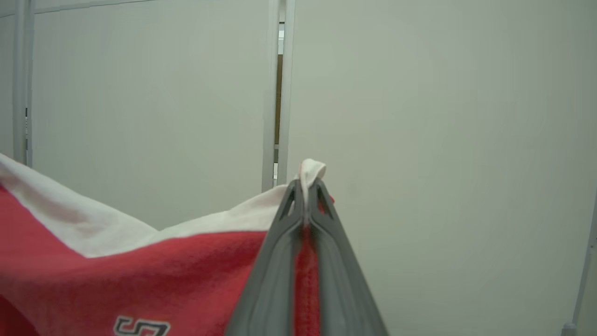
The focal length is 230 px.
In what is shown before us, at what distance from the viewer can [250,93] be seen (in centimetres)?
75.4

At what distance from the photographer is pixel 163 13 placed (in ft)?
2.532

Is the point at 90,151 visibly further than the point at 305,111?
Yes

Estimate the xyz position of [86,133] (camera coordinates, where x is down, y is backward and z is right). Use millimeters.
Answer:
(-127, -830, -793)

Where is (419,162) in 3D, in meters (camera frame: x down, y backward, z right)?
(-0.014, -0.708, 0.375)

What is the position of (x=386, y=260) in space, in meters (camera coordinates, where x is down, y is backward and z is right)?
(0.299, -0.731, 0.282)

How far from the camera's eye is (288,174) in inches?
29.32

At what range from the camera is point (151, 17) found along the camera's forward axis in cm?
77.8

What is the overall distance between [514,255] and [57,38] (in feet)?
5.835

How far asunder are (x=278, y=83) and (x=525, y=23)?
0.773 meters

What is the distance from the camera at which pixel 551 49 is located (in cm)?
64.8

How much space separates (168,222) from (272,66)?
65.1 cm

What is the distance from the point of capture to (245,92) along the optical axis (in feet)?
2.478

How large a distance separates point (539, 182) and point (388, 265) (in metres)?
0.521

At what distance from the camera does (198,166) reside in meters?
0.787

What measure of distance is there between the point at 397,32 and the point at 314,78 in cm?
28.8

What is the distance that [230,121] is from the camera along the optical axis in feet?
2.513

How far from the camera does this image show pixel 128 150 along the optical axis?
813 millimetres

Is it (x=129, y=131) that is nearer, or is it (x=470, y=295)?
(x=470, y=295)

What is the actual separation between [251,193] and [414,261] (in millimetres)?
566

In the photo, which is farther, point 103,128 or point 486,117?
point 103,128
